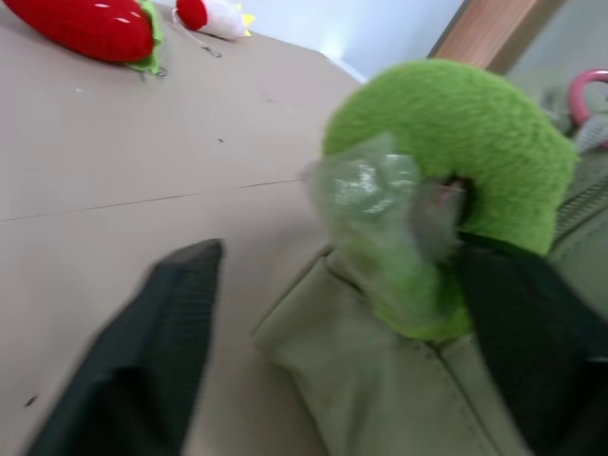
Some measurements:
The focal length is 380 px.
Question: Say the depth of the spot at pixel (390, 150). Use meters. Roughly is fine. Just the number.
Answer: 0.09

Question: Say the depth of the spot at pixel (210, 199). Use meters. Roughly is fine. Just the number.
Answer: 0.24

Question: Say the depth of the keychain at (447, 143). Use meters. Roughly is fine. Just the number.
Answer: 0.09

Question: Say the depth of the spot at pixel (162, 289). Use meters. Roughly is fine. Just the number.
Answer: 0.07

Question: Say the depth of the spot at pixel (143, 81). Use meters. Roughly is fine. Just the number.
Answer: 0.32

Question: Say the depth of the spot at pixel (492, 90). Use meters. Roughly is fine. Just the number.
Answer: 0.09

